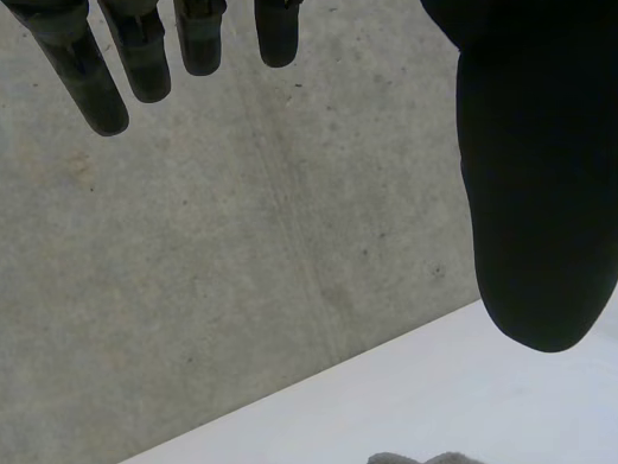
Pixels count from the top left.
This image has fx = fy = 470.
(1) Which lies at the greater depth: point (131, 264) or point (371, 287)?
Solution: Point (371, 287).
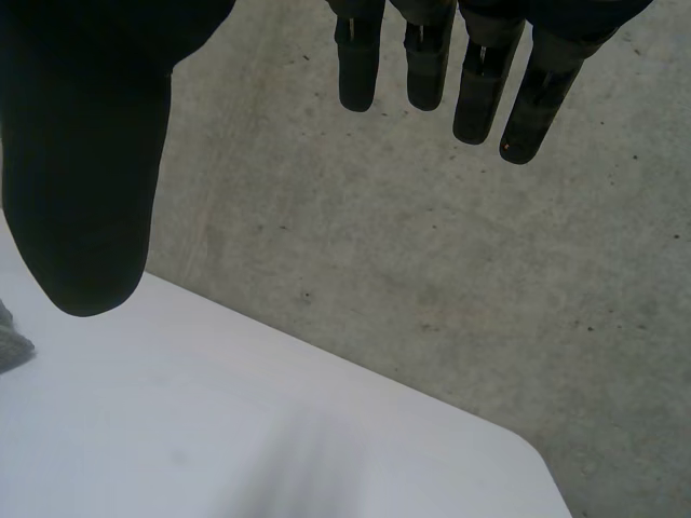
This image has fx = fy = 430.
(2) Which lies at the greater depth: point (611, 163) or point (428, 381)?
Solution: Point (428, 381).
